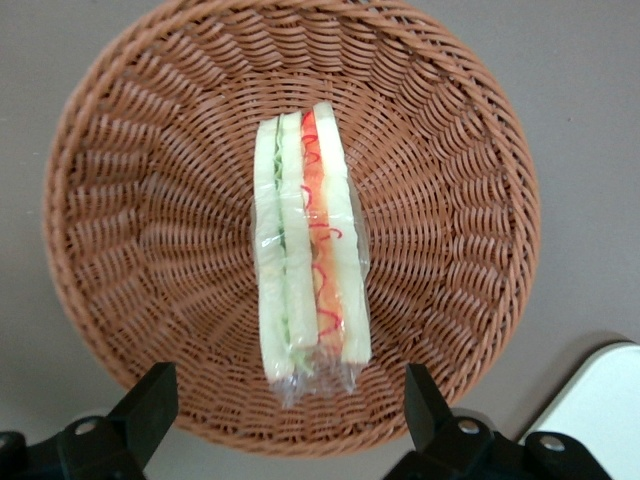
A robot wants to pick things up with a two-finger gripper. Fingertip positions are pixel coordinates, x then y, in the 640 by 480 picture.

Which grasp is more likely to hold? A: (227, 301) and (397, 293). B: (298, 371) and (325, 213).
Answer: A

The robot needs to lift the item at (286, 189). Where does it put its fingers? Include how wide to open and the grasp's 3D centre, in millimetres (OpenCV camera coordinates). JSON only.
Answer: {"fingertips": [[242, 273], [385, 259]], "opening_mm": 70, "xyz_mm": [-5, 10, 187]}

